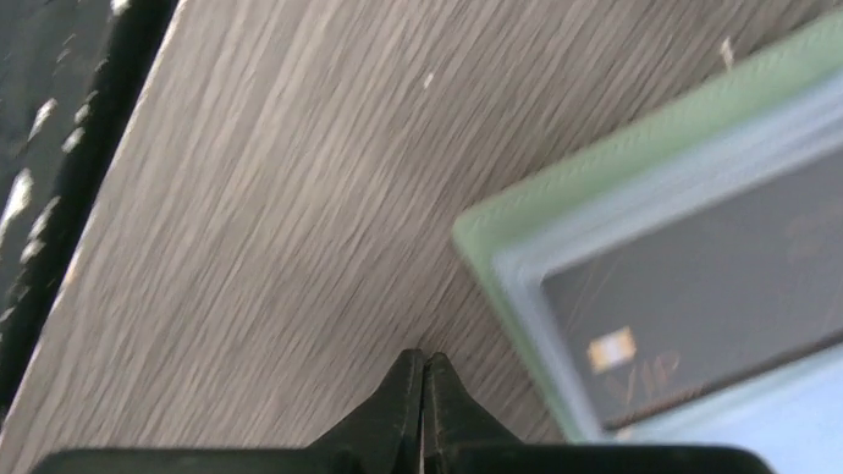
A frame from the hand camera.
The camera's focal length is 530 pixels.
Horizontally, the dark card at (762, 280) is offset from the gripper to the right.
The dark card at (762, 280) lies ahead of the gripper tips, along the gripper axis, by 6 millimeters.
